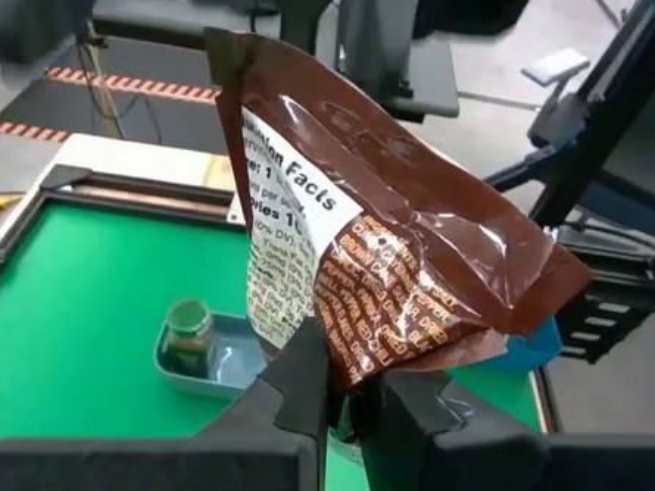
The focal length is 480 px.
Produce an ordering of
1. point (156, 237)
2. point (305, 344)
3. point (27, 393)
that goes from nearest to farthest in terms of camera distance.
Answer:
point (305, 344), point (27, 393), point (156, 237)

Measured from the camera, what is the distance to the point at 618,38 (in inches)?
62.22

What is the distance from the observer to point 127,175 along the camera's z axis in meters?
0.761

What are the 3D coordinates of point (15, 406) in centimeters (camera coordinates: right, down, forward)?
(-34.7, 17.9, 50.2)

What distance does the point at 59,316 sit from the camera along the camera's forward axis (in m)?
0.584

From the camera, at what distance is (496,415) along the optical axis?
0.064m

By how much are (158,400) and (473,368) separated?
39.2cm

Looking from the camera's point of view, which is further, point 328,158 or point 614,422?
point 614,422

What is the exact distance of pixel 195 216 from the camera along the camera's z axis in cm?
72.0

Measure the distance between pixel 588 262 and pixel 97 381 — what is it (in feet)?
2.381

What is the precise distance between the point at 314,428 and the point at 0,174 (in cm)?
235.7

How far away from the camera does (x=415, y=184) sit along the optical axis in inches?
4.07

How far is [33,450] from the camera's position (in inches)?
1.31

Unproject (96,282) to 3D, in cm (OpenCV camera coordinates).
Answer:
(-31.4, 5.1, 62.7)

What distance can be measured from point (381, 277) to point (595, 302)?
0.777m

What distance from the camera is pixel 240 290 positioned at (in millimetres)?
655

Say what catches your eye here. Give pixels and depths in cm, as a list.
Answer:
- greenish jar [184, 335]: 48.4 cm
- brown packet [389, 257]: 9.7 cm

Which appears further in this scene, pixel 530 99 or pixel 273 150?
pixel 530 99
